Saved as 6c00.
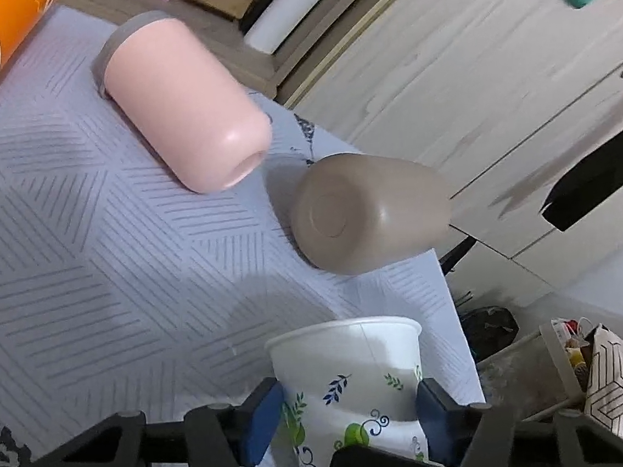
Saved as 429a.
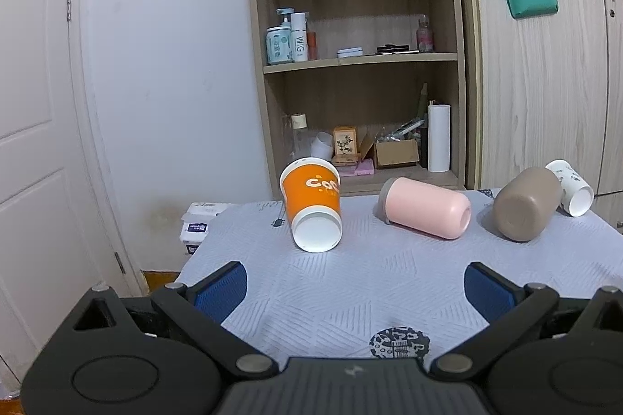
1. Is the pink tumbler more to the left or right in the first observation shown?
left
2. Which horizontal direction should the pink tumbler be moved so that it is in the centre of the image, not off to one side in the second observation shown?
left
